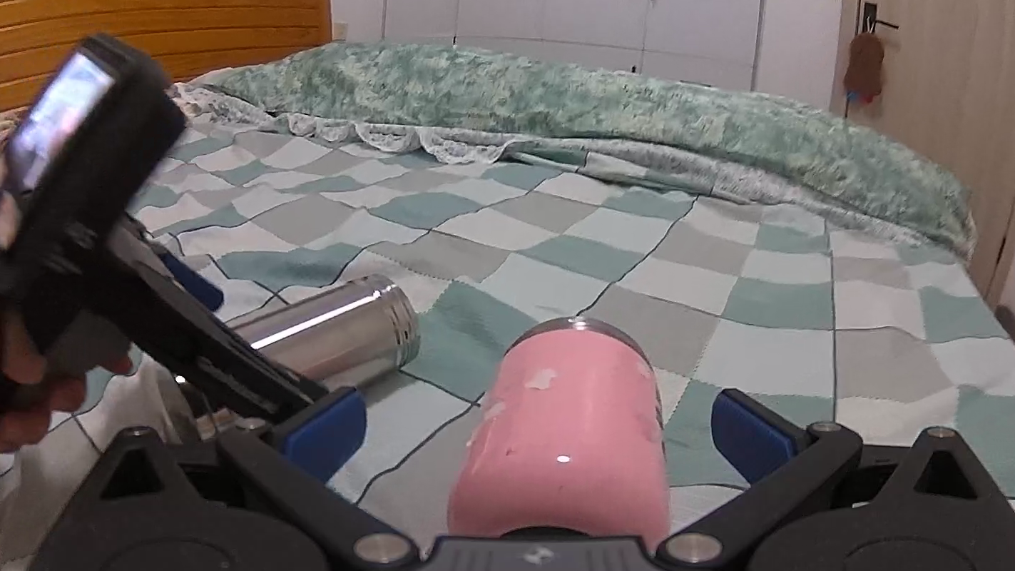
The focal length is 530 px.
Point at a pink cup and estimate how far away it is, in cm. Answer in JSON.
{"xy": [565, 449], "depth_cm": 16.8}
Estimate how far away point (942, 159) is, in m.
1.564
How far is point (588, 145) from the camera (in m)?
0.843
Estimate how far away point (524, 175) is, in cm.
77.6
